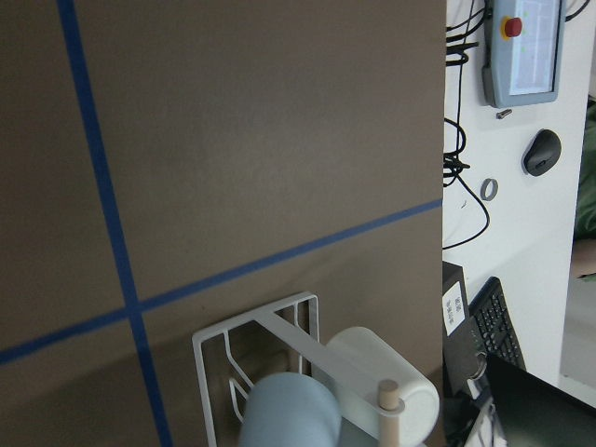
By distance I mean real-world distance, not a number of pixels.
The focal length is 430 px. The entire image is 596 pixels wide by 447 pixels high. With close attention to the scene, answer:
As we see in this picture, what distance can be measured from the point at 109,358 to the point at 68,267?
0.081m

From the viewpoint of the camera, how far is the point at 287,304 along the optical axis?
1.376 ft

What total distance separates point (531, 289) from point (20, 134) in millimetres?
1056

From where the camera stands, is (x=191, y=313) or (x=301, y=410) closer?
(x=301, y=410)

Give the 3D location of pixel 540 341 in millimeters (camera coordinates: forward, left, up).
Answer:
(1102, -619, -306)

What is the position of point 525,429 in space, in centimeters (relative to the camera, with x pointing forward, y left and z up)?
(67.4, -35.6, -32.7)

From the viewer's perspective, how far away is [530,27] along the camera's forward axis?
0.740 meters

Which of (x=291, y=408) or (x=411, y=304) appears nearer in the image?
(x=291, y=408)

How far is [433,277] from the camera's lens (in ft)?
1.908

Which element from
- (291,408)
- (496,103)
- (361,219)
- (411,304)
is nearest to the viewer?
(291,408)

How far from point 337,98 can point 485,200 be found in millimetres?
512

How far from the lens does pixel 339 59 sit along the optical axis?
415 mm

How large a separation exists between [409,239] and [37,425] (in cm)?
41.5

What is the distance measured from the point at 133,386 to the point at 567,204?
1065mm

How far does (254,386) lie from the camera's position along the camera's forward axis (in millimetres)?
337

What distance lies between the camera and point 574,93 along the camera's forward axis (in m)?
0.951

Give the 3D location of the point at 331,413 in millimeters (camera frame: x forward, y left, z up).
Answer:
(320, -24, -142)

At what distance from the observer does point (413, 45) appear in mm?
473

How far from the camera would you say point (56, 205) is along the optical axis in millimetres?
294

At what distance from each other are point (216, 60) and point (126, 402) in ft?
0.939

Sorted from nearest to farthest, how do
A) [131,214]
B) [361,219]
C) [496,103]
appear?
[131,214] < [361,219] < [496,103]

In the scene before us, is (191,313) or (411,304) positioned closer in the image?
(191,313)

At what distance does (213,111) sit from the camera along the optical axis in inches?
13.75
